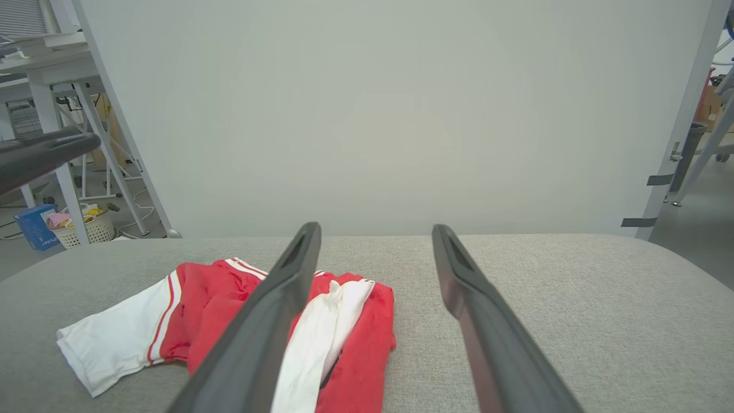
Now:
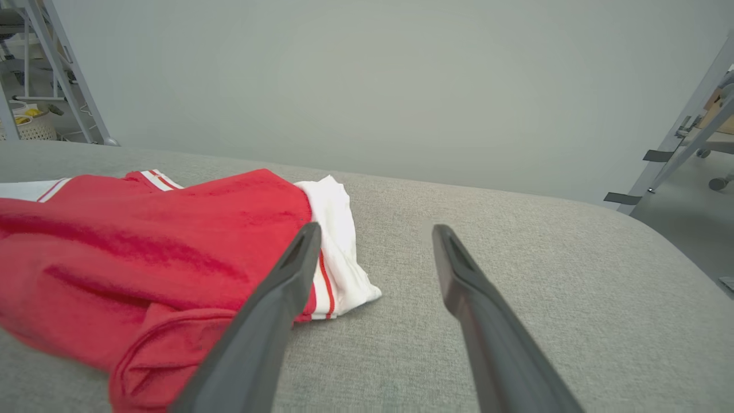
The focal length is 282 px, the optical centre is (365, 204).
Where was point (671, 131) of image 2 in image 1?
[665, 157]
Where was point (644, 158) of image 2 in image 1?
[648, 183]
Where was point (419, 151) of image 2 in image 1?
[441, 206]
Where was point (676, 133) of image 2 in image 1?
[671, 158]
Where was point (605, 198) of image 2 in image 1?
[622, 224]
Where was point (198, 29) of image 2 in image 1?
[247, 136]
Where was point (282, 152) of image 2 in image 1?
[321, 222]
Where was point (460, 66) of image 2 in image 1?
[464, 134]
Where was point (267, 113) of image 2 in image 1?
[306, 193]
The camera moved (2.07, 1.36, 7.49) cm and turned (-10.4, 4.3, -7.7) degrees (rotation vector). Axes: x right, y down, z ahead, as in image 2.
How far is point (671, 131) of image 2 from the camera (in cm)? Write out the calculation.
In image 1: (665, 157)
Lens distortion: too large to triangulate
Estimated depth ~ 44.1 cm
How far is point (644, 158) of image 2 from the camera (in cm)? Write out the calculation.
In image 1: (648, 183)
Lens distortion: too large to triangulate
Estimated depth ~ 47.4 cm
